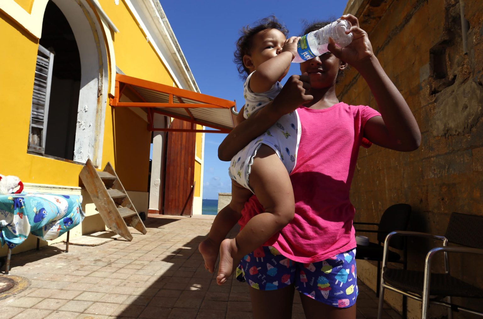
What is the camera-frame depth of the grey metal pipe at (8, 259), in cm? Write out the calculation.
Edge pixels: (9, 248), (6, 274)
Physical size parallel to the image plane ≈ 26.4 cm
Size in the image = √((9 − 6)² + (274 − 248)²) = 26 px
Focal length ≈ 310 px
Depth = focal length × physical size ÷ size in the image = 310 × 26.4 ÷ 26 = 314.8 cm
